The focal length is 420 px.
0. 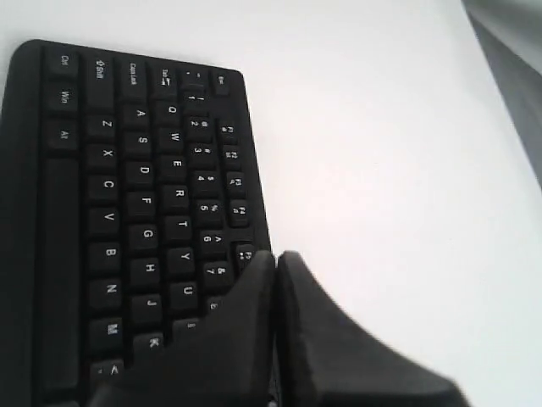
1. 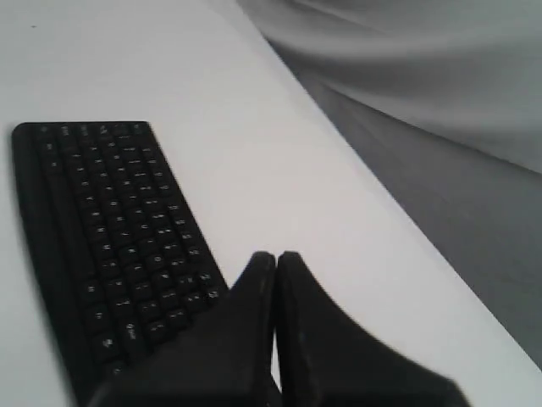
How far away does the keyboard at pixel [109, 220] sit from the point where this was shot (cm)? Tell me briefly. Around 39.4 cm.
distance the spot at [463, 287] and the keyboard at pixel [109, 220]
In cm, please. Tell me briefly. Roughly 47.7 cm in a straight line.
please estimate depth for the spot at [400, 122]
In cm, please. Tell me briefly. 103.3 cm.
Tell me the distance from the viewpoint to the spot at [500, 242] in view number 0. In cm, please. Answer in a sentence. I'd say 38.3 cm.
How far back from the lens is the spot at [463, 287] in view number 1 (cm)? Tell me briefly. Somewhere near 58.9 cm.
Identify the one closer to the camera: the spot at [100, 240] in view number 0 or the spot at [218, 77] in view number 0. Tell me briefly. The spot at [100, 240] in view number 0.
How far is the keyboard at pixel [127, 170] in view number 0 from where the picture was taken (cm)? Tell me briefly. About 22.8 cm from the camera.
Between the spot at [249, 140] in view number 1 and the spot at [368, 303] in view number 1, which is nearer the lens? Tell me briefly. The spot at [368, 303] in view number 1, it seems.
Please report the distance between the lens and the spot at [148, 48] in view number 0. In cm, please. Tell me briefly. Around 29.0 cm.
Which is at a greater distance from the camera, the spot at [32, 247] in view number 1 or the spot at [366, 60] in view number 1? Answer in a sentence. The farther one is the spot at [366, 60] in view number 1.
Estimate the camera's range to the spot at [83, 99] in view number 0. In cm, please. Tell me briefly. Estimated at 23.5 cm.
